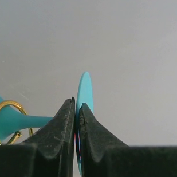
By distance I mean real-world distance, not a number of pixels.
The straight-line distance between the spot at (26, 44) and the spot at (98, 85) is 0.15 metres.
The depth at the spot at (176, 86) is 0.42 metres.
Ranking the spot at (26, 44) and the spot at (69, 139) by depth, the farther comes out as the spot at (26, 44).
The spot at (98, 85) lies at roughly 0.39 metres from the camera.
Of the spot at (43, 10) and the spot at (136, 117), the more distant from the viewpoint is the spot at (136, 117).
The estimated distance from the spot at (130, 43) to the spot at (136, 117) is 0.26 metres.
